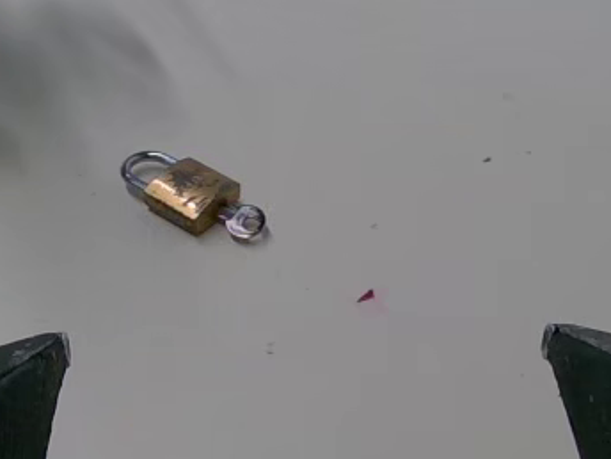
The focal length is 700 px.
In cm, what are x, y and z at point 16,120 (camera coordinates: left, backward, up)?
(10.9, -26.0, 4.2)

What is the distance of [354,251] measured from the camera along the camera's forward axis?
0.224 meters

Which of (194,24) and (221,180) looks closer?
(221,180)

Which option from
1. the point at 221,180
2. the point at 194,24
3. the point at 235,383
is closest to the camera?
the point at 235,383

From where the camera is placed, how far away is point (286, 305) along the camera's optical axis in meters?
0.207

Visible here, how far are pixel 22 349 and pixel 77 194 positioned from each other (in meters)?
0.157

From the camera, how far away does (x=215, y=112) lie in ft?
0.886

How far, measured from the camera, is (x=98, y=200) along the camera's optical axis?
0.764 ft

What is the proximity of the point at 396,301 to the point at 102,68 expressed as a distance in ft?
0.525

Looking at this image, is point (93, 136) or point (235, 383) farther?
point (93, 136)

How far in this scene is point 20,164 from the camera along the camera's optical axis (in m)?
0.243

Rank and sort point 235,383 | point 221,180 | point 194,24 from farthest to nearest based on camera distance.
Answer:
point 194,24, point 221,180, point 235,383

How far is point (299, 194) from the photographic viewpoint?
24.1cm

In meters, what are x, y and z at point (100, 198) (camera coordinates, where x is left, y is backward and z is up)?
(0.069, -0.234, 0.011)

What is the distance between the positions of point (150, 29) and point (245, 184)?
4.25 inches

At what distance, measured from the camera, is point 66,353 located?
102mm

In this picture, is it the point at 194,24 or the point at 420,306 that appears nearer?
the point at 420,306

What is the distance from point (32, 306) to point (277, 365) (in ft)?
0.246

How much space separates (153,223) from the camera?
8.94 inches

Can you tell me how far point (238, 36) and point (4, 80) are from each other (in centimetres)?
10.0

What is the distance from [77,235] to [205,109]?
7.8 cm

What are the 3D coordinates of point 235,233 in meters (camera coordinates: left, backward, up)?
(0.023, -0.224, -0.002)

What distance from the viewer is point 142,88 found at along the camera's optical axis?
0.914 ft
